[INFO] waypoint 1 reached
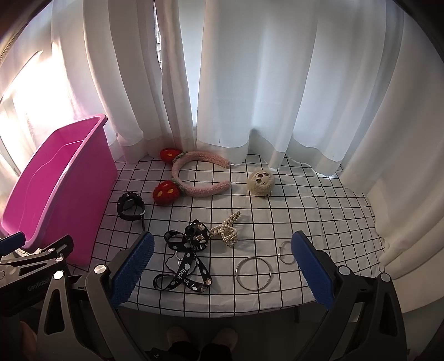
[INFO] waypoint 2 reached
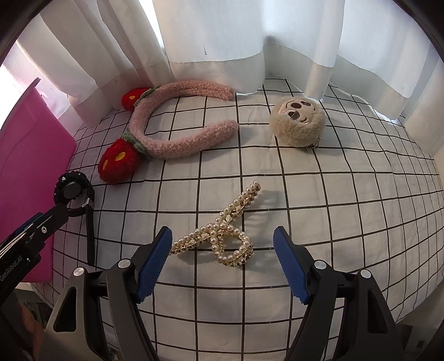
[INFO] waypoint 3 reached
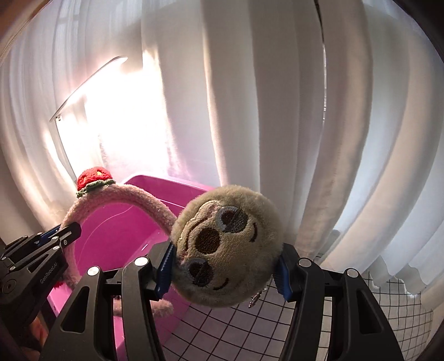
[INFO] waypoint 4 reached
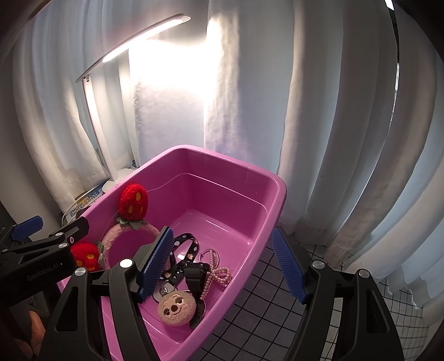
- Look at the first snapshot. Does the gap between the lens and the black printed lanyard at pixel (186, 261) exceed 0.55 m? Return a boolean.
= false
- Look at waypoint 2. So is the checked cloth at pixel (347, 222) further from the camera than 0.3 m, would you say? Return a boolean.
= false
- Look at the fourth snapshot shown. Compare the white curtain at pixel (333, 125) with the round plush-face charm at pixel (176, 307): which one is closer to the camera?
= white curtain
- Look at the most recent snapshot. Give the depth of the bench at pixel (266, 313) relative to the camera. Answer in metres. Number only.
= 0.261
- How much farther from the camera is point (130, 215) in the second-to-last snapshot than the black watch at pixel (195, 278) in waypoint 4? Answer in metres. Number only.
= 0.109
